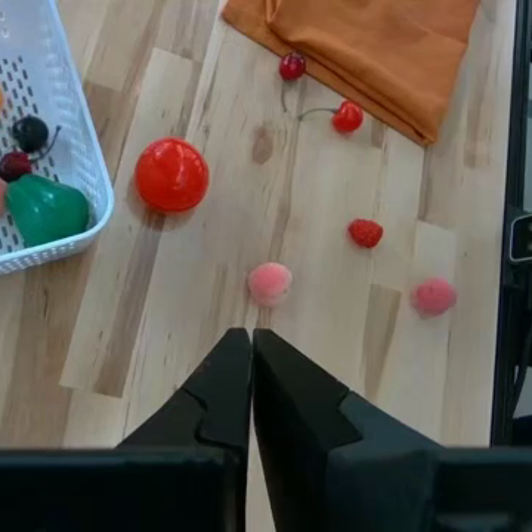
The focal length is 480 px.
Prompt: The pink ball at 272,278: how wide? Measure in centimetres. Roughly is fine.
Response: 3 centimetres

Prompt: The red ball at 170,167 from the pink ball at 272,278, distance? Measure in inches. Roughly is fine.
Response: 4 inches

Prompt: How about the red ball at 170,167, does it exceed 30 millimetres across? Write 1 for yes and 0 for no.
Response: 1

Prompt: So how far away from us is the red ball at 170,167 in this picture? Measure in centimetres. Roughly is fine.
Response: 34 centimetres

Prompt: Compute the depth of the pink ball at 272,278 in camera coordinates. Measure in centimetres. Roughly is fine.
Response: 36 centimetres

